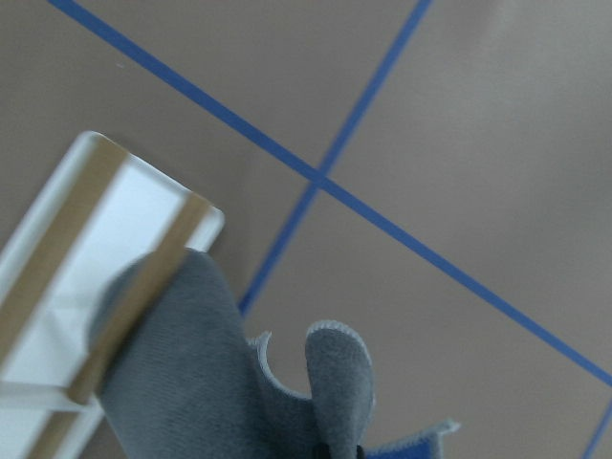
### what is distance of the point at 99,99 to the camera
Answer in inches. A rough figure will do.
Roughly 12 in.

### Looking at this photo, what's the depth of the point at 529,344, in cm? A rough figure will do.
The depth is 42 cm.

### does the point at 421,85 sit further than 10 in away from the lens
Yes

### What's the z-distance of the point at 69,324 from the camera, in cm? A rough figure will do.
It's roughly 30 cm from the lens.

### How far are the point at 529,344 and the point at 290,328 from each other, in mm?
That's roughly 235 mm.

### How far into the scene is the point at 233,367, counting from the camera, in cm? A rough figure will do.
Somewhere near 20 cm.

